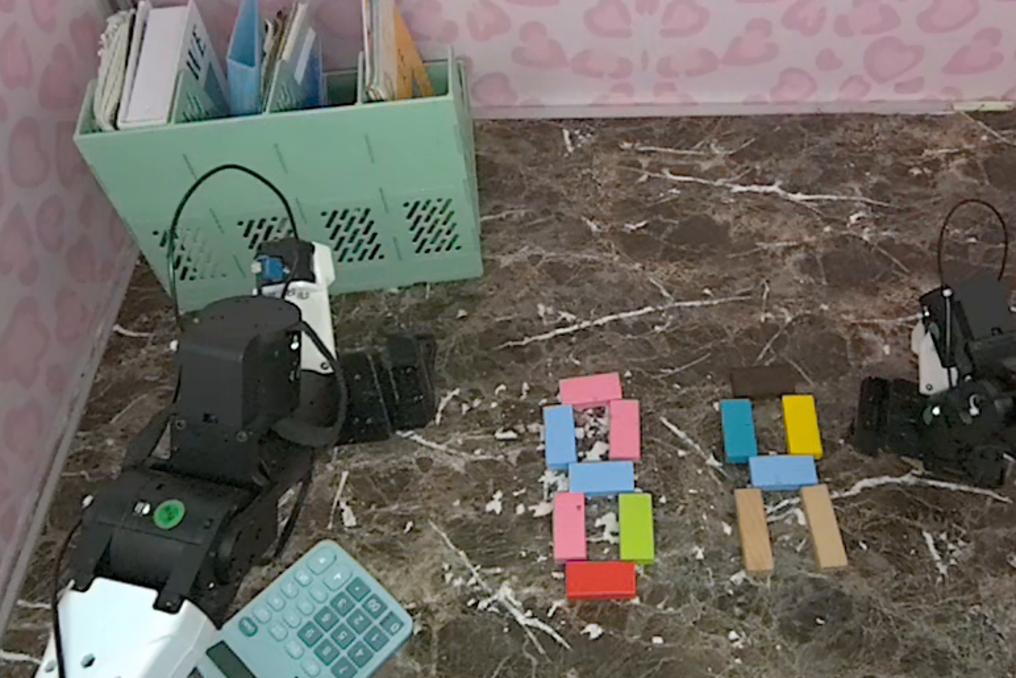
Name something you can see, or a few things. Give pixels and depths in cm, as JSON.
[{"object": "green block", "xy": [636, 514], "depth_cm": 90.1}, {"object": "teal calculator", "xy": [329, 600], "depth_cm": 84.4}, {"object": "blue block under yellow", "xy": [777, 471], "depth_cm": 92.4}, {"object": "red block", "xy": [592, 578], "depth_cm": 86.9}, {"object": "teal block", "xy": [737, 414], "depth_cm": 96.6}, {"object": "dark brown block", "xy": [749, 379], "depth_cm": 99.5}]
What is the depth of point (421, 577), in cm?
87.6
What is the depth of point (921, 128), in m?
1.22
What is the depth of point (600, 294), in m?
1.07
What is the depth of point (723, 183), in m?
1.17
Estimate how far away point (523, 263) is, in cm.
109.7
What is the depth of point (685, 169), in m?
1.19
